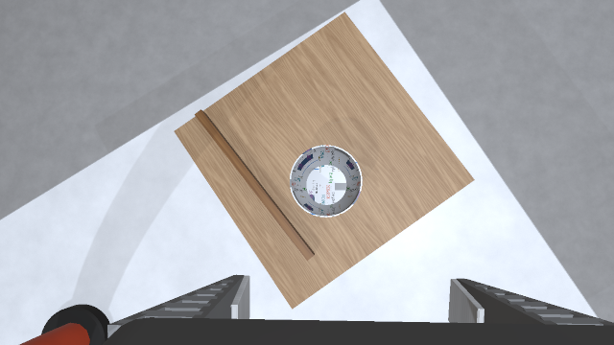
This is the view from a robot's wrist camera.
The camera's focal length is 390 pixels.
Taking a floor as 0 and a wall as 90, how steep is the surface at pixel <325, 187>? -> 0 deg.
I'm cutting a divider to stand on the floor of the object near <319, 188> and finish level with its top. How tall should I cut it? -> 6 cm.
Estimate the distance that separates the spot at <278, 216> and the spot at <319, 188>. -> 7 cm.
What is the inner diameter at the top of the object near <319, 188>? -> 8 cm.
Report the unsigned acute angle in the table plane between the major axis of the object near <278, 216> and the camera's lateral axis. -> 52 deg.
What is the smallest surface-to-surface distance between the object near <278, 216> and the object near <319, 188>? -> 3 cm.
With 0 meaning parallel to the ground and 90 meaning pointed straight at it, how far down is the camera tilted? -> 83 deg.
